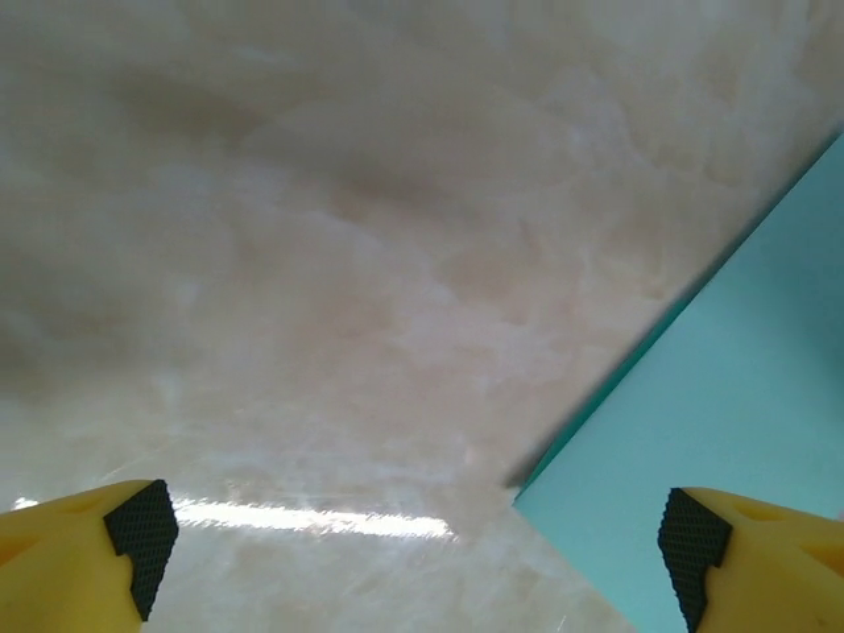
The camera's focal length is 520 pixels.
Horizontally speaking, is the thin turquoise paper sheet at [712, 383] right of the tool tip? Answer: yes
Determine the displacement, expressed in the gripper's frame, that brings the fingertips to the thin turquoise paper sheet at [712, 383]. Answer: right by 114 mm / down by 37 mm / forward by 100 mm
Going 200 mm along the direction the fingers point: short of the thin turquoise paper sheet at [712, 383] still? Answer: no
